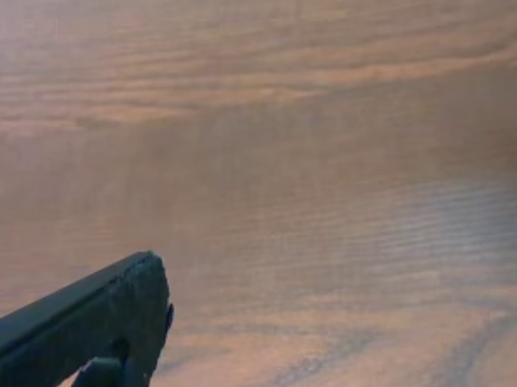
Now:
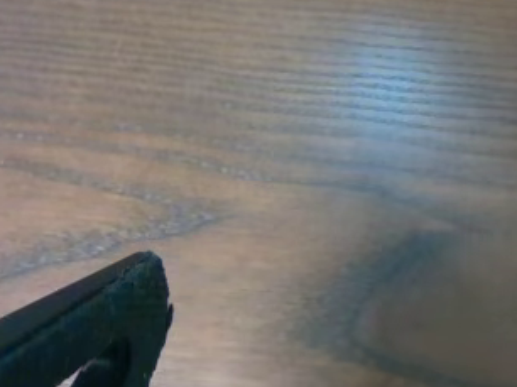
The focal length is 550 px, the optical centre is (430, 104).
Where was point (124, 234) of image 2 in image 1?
[322, 357]
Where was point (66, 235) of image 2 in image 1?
[291, 365]
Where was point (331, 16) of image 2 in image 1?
[405, 188]
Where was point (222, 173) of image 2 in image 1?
[366, 308]
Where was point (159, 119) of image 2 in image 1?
[321, 282]
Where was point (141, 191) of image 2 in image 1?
[324, 330]
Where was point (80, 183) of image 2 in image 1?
[289, 332]
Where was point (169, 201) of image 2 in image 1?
[341, 333]
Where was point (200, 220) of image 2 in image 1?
[361, 341]
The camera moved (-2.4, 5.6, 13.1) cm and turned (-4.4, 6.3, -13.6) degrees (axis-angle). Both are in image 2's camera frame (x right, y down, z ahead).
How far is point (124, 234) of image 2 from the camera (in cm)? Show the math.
Match in image 1: (322, 357)
Lens distortion: small
Without the rotation = (322, 357) rotated by (4.4, -6.3, 13.6) degrees = (210, 276)
Shift in x = 210 − 124 = 86 px
Pixels from centre = 210 − 430 = -220 px
Depth = (focal length × move right − pixels from centre × move ahead) ÷ shift = (550 × (-2.4) − (-220) × 13.1) ÷ 86 = (-1320 − (-2882)) ÷ 86 = 1562 ÷ 86 = 18.2 cm
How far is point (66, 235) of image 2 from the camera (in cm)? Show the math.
Match in image 1: (291, 365)
Lens distortion: small
Without the rotation = (291, 365) rotated by (4.4, -6.3, 13.6) degrees = (176, 278)
Shift in x = 176 − 66 = 110 px
Pixels from centre = 176 − 430 = -254 px
Depth = (focal length × move right − pixels from centre × move ahead) ÷ shift = (550 × (-2.4) − (-254) × 13.1) ÷ 110 = (-1320 − (-3327.4)) ÷ 110 = 2007.4 ÷ 110 = 18.2 cm
